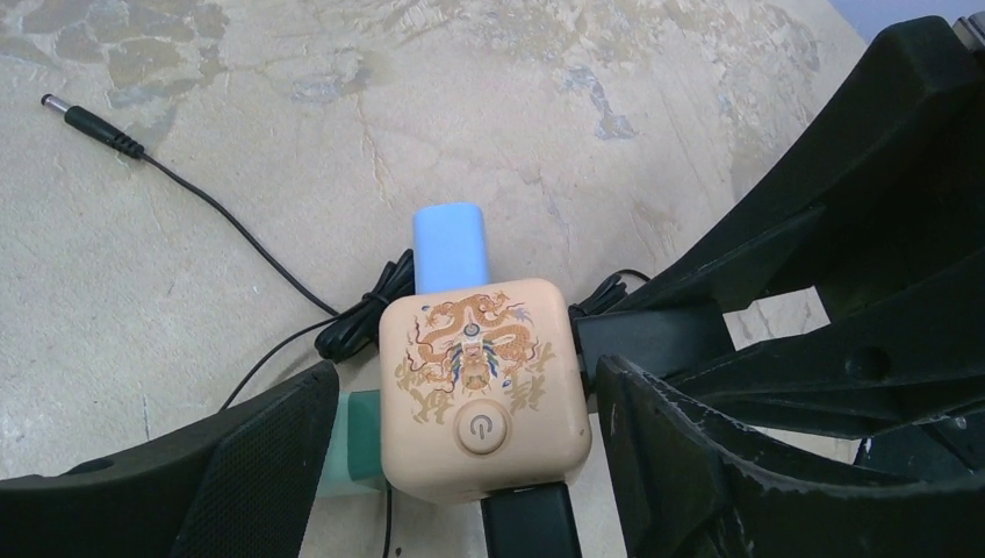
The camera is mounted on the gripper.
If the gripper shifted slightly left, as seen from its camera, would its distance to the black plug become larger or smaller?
smaller
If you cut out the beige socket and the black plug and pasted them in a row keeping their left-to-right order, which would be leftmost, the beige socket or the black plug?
the black plug
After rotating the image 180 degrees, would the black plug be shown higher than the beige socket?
no
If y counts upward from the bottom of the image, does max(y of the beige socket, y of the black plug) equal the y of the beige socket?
no
